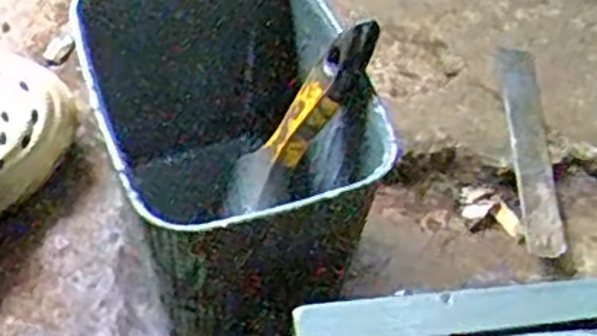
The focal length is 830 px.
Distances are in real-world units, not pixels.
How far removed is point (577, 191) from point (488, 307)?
242 mm

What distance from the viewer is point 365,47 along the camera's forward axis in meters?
0.377

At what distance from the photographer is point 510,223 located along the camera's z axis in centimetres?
52.4

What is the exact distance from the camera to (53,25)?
0.638m

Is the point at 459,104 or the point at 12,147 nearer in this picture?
the point at 12,147

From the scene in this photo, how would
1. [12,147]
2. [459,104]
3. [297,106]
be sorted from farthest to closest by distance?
[459,104], [12,147], [297,106]

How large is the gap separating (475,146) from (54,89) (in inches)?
10.95

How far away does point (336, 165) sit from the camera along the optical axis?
41.6 cm

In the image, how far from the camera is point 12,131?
1.679 feet

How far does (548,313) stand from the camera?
1.106 feet

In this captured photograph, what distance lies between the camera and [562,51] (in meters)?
0.627

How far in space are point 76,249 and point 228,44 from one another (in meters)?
0.168

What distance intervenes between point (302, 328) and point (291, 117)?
0.122 metres

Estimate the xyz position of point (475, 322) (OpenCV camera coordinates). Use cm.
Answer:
(7.1, 6.1, 33.3)

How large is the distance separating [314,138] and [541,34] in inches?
11.74

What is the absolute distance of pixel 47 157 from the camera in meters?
0.514

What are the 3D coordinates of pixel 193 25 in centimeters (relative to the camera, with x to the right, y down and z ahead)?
(-5.6, -7.6, 44.4)

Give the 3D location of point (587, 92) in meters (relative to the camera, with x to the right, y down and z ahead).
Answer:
(0.209, -0.054, 0.602)

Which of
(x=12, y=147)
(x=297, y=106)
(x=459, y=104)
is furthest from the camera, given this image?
(x=459, y=104)

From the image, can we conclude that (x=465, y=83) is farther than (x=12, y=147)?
Yes

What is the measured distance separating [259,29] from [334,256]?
0.136m

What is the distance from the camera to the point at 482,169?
0.537 m

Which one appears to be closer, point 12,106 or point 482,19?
point 12,106
